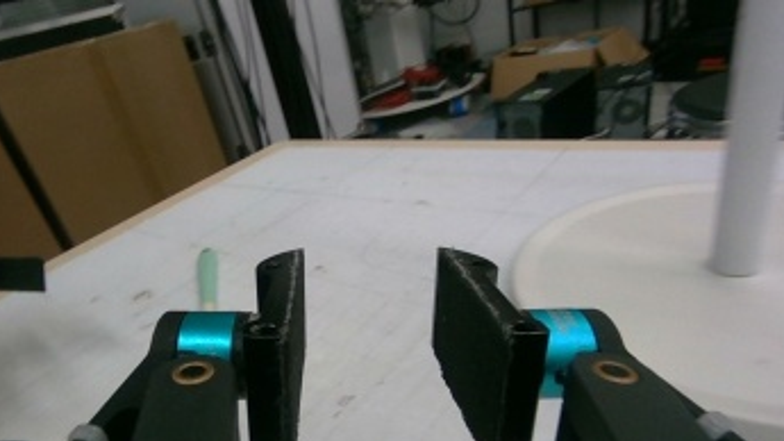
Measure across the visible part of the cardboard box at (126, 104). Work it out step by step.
True size ~ 73.0 cm
Endpoints: (25, 158), (192, 70)
Apparent size = sqrt((192 - 25)**2 + (158 - 70)**2) = 189 px
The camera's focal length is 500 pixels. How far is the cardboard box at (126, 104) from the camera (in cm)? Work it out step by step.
Depth = focal length * true size / apparent size = 500 * 73.0 / 189 = 193.1 cm
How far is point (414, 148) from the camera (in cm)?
56.0
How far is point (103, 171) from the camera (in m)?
1.865
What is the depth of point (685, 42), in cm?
233.4
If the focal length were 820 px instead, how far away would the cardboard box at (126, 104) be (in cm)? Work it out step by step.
Depth = focal length * true size / apparent size = 820 * 73.0 / 189 = 316.7 cm
